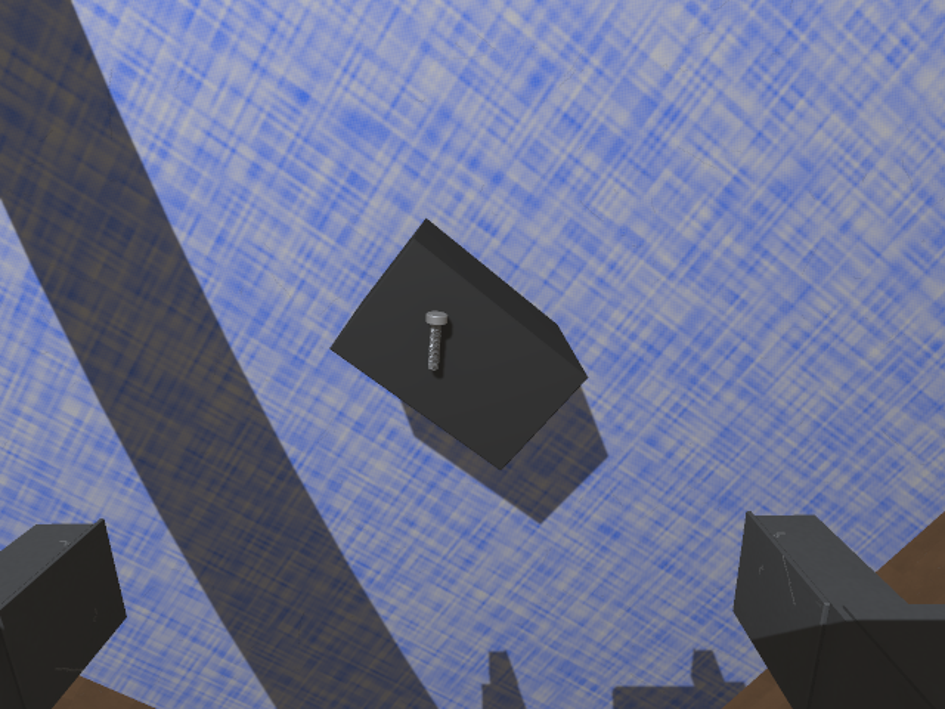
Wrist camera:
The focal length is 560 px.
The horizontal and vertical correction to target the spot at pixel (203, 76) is 5.4 inches left and 4.8 inches up.
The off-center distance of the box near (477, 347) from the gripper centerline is 0.4 inches right.
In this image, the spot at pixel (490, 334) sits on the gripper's right.
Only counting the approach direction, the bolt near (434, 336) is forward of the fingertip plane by 6.0 inches.
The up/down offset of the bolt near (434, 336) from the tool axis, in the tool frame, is 0.1 inches up.
